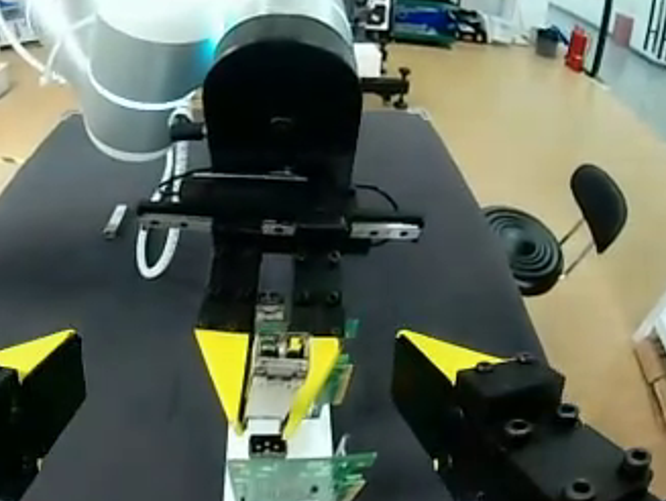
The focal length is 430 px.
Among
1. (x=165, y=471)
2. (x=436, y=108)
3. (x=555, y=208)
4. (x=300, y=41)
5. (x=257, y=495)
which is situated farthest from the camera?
(x=436, y=108)

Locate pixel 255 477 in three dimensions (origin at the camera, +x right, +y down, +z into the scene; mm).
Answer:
(-31, 109, 182)

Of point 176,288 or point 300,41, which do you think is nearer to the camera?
point 300,41

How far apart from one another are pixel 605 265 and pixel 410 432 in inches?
66.37

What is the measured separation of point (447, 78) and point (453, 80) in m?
0.050

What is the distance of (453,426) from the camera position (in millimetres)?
81

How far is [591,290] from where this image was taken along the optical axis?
149.0 cm

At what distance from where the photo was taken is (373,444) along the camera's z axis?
1.050 feet

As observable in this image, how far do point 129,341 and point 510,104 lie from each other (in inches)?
113.30

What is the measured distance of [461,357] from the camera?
0.092 m

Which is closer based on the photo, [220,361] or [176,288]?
[220,361]

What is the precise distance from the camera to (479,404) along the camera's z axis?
0.239 feet

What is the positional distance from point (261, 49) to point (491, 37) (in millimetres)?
4411

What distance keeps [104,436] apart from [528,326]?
40.7 centimetres

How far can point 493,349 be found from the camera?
393 millimetres

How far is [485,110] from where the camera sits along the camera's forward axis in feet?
8.315

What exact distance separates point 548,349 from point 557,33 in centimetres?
371.2

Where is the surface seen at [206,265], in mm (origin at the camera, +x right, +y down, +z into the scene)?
(-134, 18, 446)

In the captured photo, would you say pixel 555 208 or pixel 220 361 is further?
pixel 555 208

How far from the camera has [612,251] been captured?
1653 millimetres

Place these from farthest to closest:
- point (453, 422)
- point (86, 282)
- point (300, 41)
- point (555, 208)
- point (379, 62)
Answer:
1. point (379, 62)
2. point (555, 208)
3. point (86, 282)
4. point (300, 41)
5. point (453, 422)

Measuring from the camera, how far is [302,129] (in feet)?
0.606

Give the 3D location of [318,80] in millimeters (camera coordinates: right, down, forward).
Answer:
(-4, -69, 166)
